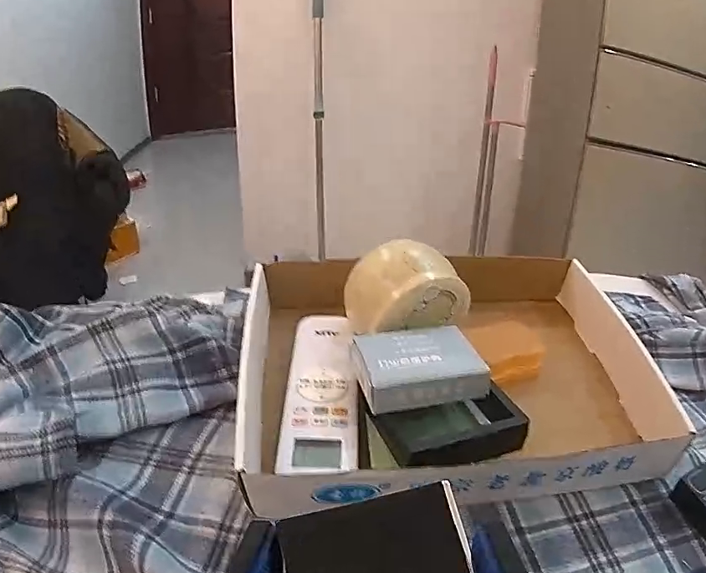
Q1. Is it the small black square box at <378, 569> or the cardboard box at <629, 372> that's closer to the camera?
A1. The small black square box.

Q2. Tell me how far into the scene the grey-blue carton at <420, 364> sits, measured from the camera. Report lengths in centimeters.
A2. 26 centimeters.

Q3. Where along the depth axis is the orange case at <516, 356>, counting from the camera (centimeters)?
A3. 31 centimeters.

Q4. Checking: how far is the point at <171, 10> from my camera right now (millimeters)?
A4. 3575 millimeters.

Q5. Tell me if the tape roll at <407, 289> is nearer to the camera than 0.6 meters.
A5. Yes.

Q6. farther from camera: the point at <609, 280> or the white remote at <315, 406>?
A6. The point at <609, 280>.

